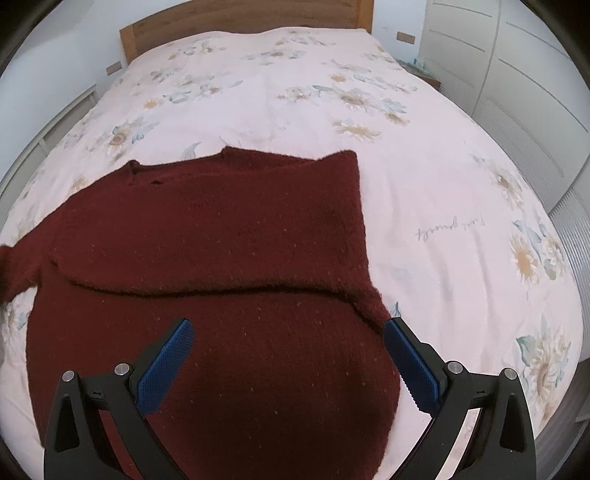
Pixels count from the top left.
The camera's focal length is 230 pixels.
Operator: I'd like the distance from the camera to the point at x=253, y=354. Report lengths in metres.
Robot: The camera is 0.168 metres from the point at x=253, y=354.
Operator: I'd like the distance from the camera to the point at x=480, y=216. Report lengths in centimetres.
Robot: 24.4 centimetres.
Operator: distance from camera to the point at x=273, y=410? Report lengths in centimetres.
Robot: About 14.4 centimetres from the camera.
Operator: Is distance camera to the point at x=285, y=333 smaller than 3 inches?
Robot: no
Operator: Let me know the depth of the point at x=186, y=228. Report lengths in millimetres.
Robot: Around 230 millimetres.
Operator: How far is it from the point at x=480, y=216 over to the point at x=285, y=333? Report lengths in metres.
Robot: Roughly 0.312 metres in a straight line.
